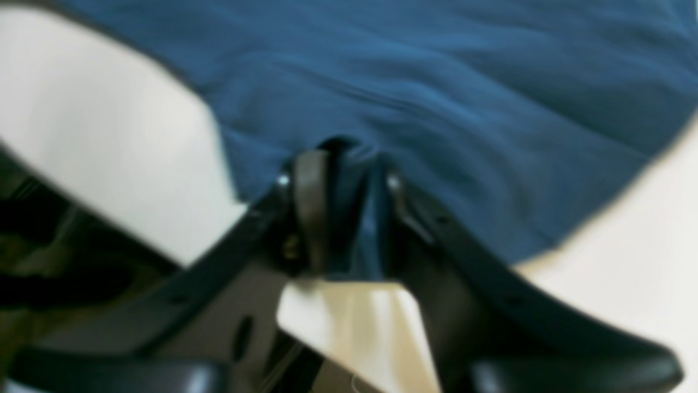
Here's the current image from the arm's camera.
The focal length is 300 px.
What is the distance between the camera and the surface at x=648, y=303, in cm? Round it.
14
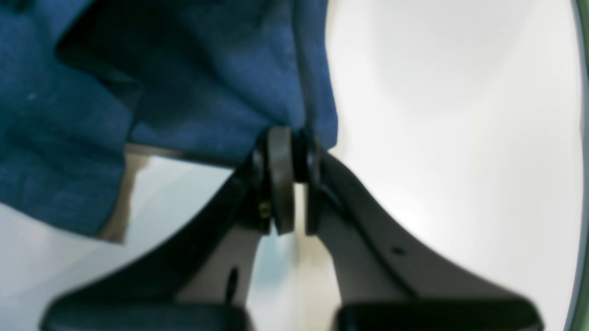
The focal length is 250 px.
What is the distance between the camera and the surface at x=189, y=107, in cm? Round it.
12
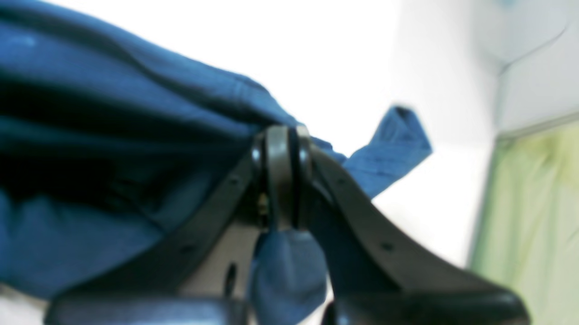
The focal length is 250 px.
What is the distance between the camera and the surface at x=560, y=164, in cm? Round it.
35
